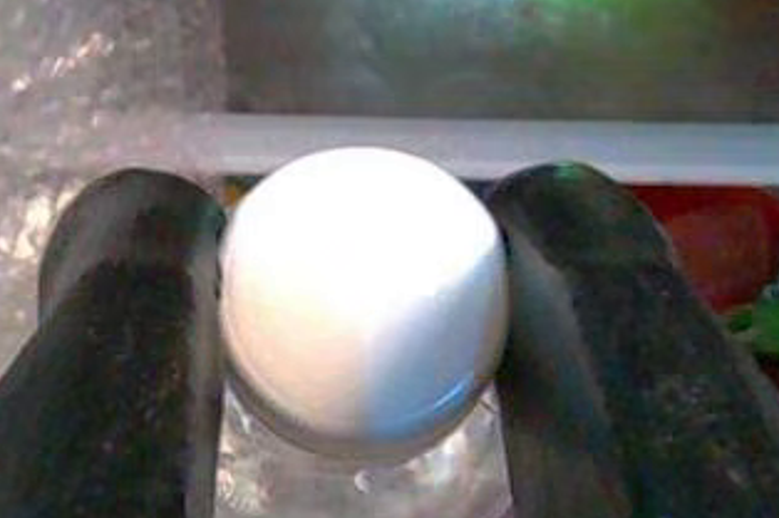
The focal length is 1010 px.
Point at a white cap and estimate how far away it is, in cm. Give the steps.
Pixel: (360, 261)
Edge pixels: (363, 149), (363, 454)
Size in the image = 454 - 149 = 305 px
True size: about 2.7 cm
Depth = focal length * true size / size in the image = 1010 * 2.7 / 305 = 8.9 cm
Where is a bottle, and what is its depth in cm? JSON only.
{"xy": [301, 484], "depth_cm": 9.7}
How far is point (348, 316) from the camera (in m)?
0.08
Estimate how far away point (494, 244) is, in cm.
8.8
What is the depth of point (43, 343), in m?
0.07
